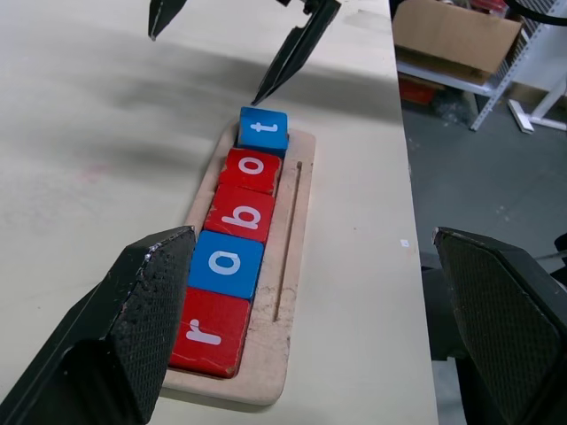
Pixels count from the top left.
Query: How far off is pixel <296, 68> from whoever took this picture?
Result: 0.207 metres
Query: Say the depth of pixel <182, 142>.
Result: 0.220 metres
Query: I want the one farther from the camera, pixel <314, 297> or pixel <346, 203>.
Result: Pixel <346, 203>
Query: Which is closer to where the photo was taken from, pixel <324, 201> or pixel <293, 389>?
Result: Pixel <293, 389>
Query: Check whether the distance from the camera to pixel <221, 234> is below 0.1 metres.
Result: No
